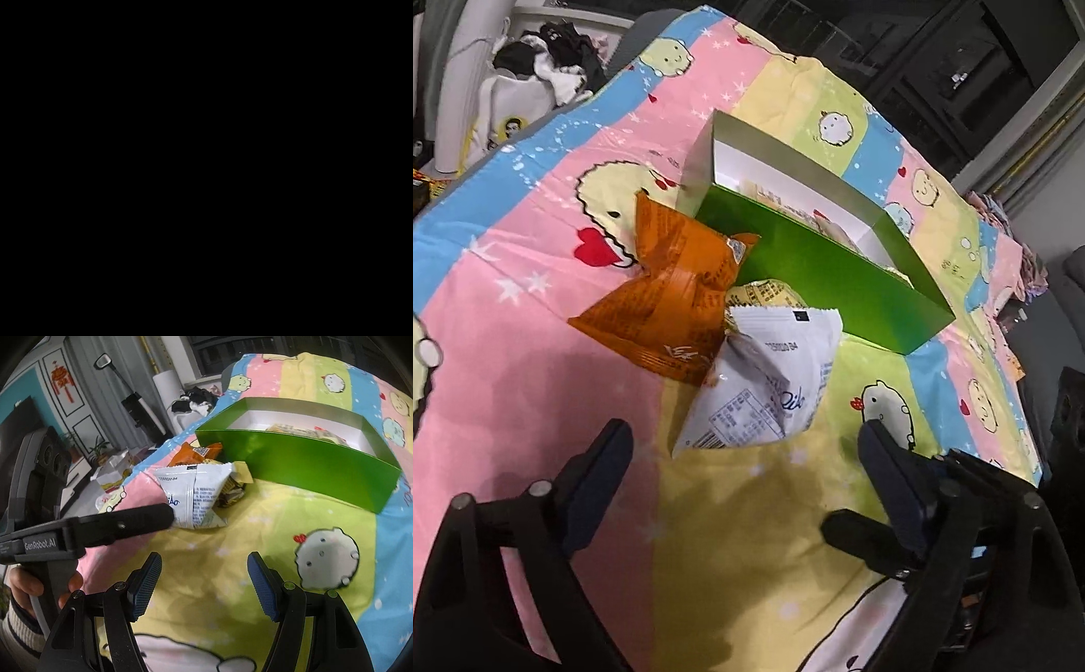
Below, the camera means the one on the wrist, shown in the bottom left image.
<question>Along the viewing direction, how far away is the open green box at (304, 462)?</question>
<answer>14.2 cm.</answer>
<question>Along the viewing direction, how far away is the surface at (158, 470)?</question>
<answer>16.1 cm.</answer>
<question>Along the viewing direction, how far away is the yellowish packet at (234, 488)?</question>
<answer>16.1 cm.</answer>
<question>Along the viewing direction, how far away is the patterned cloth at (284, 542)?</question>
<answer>14.1 cm.</answer>
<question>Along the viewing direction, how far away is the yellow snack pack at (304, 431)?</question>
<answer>22.6 cm.</answer>
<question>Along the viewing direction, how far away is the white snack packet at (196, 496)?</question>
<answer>13.8 cm.</answer>
